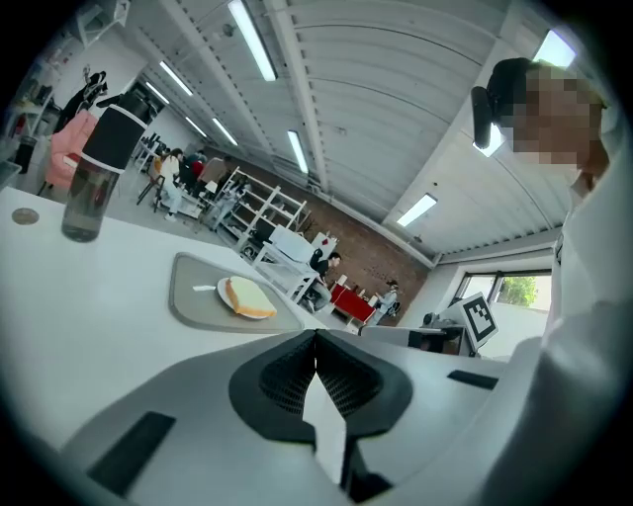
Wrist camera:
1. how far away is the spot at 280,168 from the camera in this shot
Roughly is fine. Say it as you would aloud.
Fourteen feet
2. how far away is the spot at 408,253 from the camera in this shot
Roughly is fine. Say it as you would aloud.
Twelve feet
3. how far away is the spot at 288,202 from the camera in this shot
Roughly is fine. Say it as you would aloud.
Thirteen feet
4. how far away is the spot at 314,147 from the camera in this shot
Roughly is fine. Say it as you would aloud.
Eight feet
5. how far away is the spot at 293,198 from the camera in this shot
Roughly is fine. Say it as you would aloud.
Fourteen feet
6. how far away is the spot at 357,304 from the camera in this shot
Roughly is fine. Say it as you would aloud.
Eleven feet
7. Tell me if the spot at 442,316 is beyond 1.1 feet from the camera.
No
